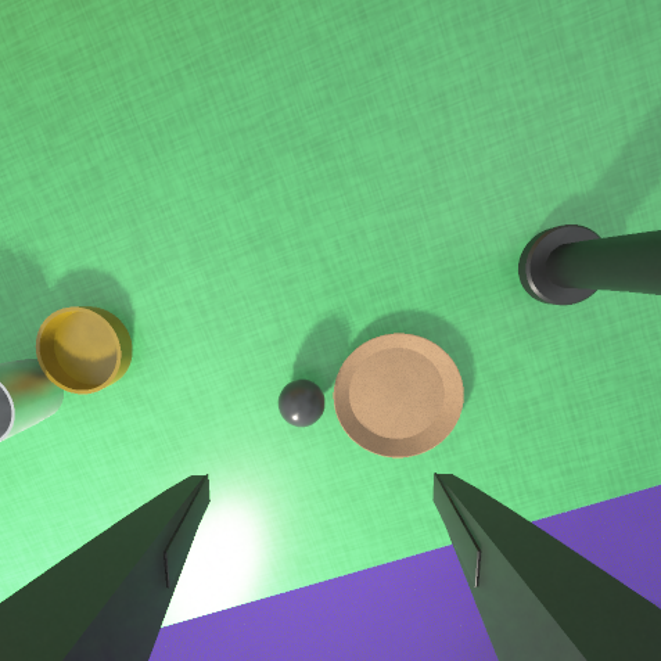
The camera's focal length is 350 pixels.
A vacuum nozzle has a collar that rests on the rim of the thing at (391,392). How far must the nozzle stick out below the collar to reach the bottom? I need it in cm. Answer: About 1 cm
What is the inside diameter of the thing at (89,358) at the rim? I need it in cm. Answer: About 10 cm
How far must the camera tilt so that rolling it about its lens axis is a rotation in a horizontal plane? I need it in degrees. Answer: About 8°
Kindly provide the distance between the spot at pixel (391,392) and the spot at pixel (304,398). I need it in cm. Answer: About 12 cm
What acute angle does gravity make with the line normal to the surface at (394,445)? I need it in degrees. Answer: About 31°
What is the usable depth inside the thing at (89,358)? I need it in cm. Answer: About 2 cm
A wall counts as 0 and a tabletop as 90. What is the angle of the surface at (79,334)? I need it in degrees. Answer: About 90°
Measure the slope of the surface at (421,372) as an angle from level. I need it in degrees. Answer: About 0°
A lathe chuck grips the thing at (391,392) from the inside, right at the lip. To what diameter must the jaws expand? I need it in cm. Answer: About 15 cm
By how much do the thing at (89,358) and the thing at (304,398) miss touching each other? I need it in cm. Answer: About 20 cm
